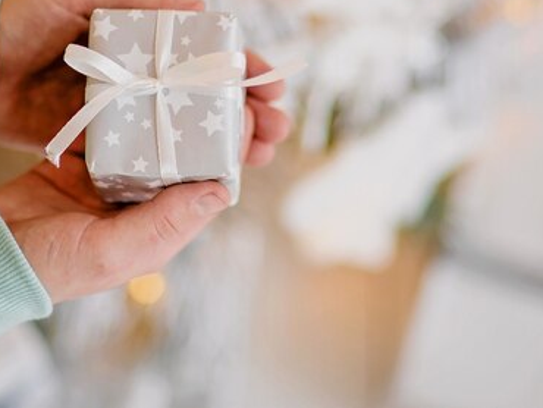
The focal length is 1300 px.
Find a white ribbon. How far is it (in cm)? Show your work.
Position in the image: (159, 84)
Endpoints: (44, 148), (300, 60)
Span in pixels = sqrt((300 - 44)^2 + (148 - 60)^2) = 271 px
Real span ≈ 11.0 cm
Depth = focal length * real span / span in pixels = 1300 * 11.0 / 271 = 52.8 cm
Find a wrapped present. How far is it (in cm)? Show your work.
Position in the image: (160, 100)
Endpoints: (99, 188), (225, 15)
Span in pixels = sqrt((225 - 99)^2 + (188 - 15)^2) = 214 px
Real span ≈ 8.7 cm
Depth = focal length * real span / span in pixels = 1300 * 8.7 / 214 = 52.9 cm
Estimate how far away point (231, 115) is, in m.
0.530
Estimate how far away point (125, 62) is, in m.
0.533
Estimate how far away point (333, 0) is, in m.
0.725
